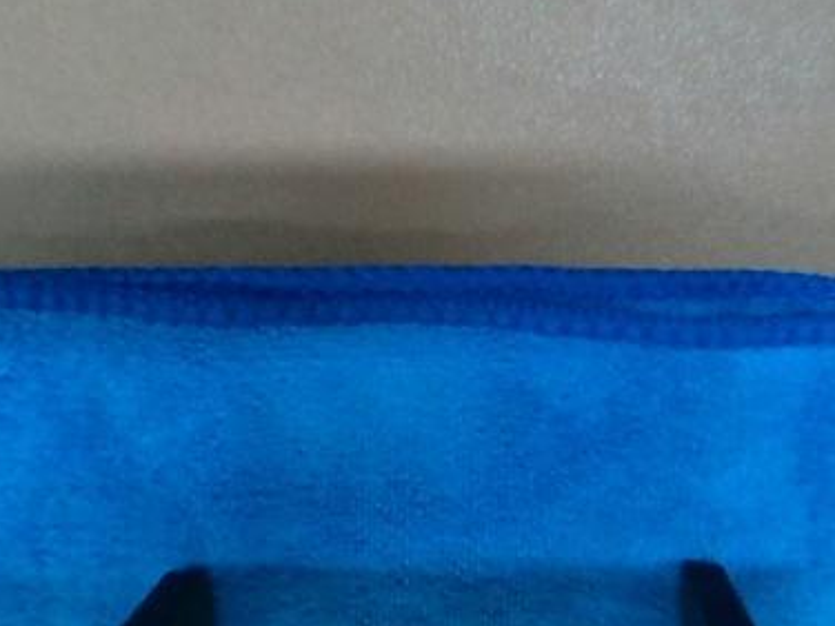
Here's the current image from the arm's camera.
Give a pixel on the towel, and its distance along the optical axis in inches. -> (451, 407), 6 in
